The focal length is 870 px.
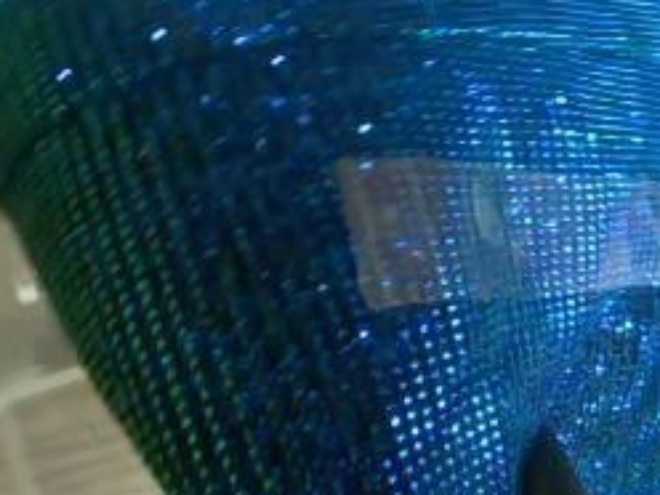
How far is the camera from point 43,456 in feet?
0.926

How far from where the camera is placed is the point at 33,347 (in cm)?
27.8

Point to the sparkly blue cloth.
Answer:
(363,139)

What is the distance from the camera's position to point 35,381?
279 millimetres

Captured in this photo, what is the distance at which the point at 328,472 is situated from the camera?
2.53 inches

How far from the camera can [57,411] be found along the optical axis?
28.1cm

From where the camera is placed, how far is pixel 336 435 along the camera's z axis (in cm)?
6.5

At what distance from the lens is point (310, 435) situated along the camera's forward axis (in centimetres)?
6.5
